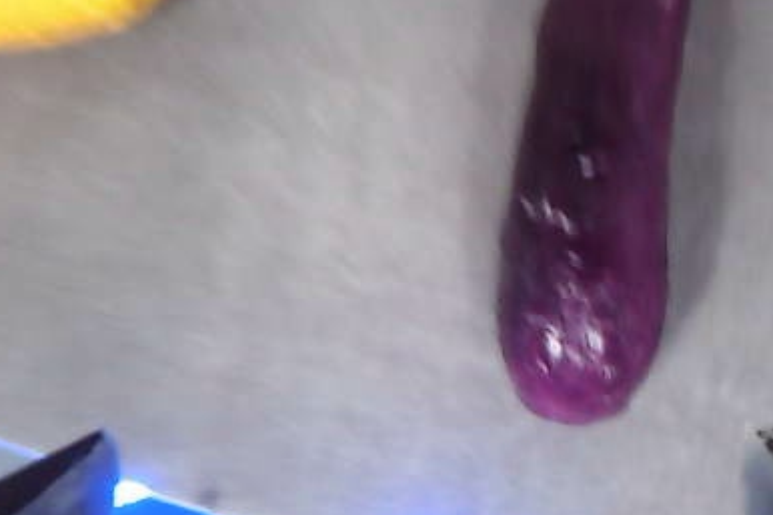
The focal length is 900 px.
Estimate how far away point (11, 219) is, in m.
0.28
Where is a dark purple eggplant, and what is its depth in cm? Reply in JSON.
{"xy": [581, 241], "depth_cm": 19.8}
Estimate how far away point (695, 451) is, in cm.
23.8
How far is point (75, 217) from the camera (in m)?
0.28
